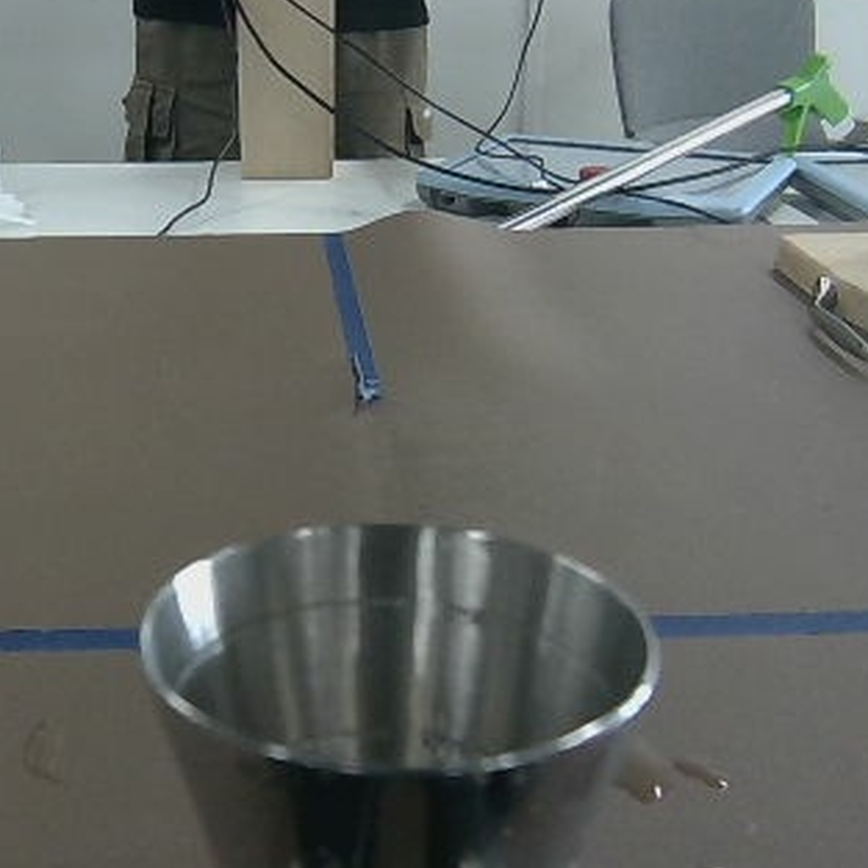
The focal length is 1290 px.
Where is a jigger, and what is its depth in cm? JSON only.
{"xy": [400, 741], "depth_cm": 21.3}
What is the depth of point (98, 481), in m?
0.426
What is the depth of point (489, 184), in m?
1.143
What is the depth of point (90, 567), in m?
0.374
